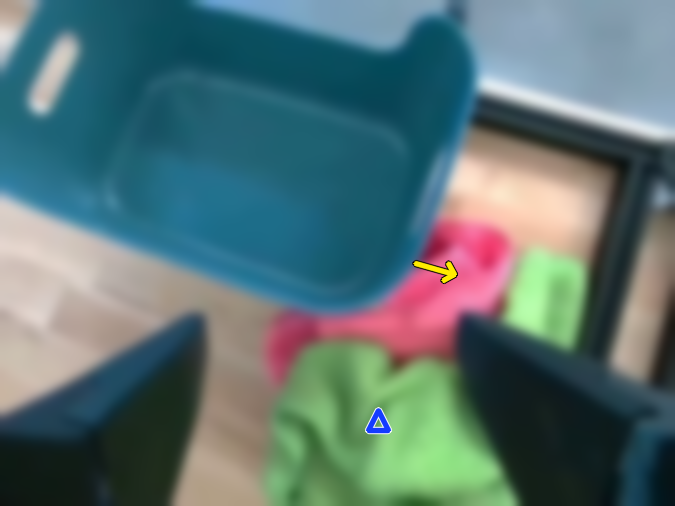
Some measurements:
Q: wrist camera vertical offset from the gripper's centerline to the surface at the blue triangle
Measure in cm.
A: down 13.5 cm
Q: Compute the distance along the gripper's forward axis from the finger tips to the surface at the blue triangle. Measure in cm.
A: approx. 12.6 cm
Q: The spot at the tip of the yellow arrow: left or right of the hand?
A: right
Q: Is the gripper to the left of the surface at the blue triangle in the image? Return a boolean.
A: true
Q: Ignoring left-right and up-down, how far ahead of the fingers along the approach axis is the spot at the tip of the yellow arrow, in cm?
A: approx. 17.6 cm
